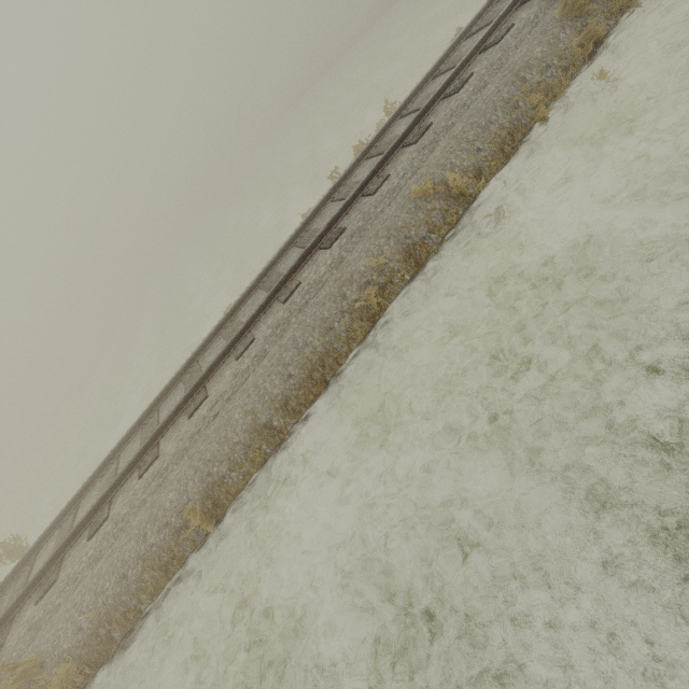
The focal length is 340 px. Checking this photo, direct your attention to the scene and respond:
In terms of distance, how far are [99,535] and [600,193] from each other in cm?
987

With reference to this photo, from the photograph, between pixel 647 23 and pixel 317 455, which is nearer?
pixel 317 455

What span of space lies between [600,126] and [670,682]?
7003 millimetres

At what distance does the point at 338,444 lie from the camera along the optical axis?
17.8 ft

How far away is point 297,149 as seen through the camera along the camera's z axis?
27625 mm

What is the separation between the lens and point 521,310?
458cm

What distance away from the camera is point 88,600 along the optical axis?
5.45 m

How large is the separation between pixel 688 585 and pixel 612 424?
1231 millimetres

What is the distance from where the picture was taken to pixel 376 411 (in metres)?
5.30

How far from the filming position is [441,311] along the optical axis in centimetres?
561

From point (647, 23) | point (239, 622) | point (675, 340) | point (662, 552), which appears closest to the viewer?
point (662, 552)

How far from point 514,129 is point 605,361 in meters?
4.50

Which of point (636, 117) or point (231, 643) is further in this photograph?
point (636, 117)

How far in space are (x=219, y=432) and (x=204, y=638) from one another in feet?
9.44

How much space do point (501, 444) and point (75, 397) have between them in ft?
109

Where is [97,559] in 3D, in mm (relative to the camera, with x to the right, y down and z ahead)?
(-4300, 3738, 5996)

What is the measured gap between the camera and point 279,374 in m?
5.68

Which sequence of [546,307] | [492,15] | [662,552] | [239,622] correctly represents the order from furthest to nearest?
[492,15]
[239,622]
[546,307]
[662,552]

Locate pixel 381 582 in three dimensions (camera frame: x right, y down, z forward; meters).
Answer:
(0.40, 2.59, 3.74)

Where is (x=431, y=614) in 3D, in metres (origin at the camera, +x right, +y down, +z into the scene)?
(0.82, 2.56, 3.27)

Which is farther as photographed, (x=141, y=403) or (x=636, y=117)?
(x=141, y=403)

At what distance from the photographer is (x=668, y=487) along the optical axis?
2.71m
